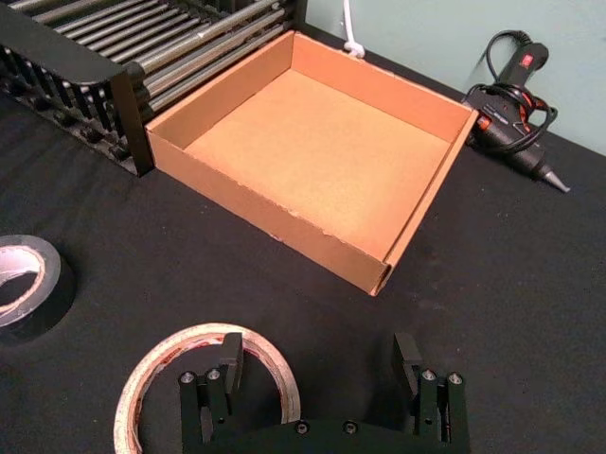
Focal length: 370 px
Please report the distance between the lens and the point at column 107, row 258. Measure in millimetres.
245 mm.

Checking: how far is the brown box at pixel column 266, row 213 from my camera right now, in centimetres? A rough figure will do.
25 cm, roughly.

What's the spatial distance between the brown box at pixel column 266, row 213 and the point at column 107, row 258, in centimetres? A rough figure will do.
Somewhere around 11 cm.

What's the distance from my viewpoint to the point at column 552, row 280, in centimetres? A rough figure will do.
It's about 28 cm away.

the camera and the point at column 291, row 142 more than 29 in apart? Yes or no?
no

